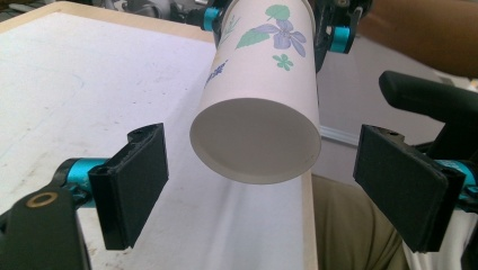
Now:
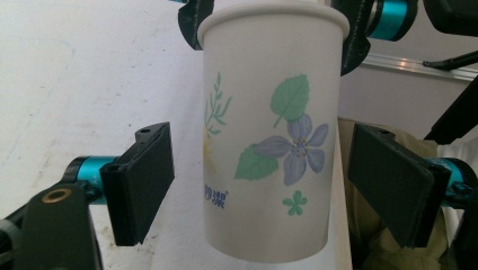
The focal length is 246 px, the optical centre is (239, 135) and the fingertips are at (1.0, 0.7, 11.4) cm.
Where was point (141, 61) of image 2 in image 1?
[142, 99]
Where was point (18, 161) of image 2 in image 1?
[4, 168]
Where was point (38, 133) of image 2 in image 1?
[32, 145]
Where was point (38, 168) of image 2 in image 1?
[23, 176]
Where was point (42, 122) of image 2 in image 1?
[38, 136]
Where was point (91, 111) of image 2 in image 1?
[88, 133]
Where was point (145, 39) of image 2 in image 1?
[149, 83]
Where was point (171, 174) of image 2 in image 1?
[165, 177]
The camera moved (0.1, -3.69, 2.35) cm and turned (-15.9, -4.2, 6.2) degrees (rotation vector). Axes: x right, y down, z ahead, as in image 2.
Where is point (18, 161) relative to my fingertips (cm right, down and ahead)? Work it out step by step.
In image 1: (4, 168)
Lens distortion: small
Without the rotation = (4, 168) rotated by (15.9, 4.2, -6.2) degrees = (40, 122)
Parallax in y = 122 - 161 = -39 px
Pixels from centre = 122 - 135 = -13 px
Depth = (focal length · move down - pixels from centre · move ahead) / parallax = (246 · (-3.69) - (-13) · 2.35) / (-39) = (-907.74 - (-30.55)) / (-39) = -877.19 / (-39) = 22.5 cm
Right of the camera ≈ -20.4 cm
Down from the camera ≈ 2.5 cm
Offset = (right, down, depth) - fingertips = (-20.4, 2.5, 22.5) - (1.0, 0.7, 11.4) = (-21.4, 1.8, 11.1) cm
Between the fingers? no
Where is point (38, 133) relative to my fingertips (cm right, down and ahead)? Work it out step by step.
In image 1: (32, 145)
Lens distortion: small
Without the rotation = (32, 145) rotated by (15.9, 4.2, -6.2) degrees = (57, 98)
Parallax in y = 98 - 133 = -35 px
Pixels from centre = 98 - 135 = -37 px
Depth = (focal length · move down - pixels from centre · move ahead) / parallax = (246 · (-3.69) - (-37) · 2.35) / (-35) = (-907.74 - (-86.95)) / (-35) = -820.79 / (-35) = 23.5 cm
Right of the camera ≈ -19.4 cm
Down from the camera ≈ -0.2 cm
Offset = (right, down, depth) - fingertips = (-19.4, -0.2, 23.5) - (1.0, 0.7, 11.4) = (-20.4, -0.9, 12.1) cm
Between the fingers? no
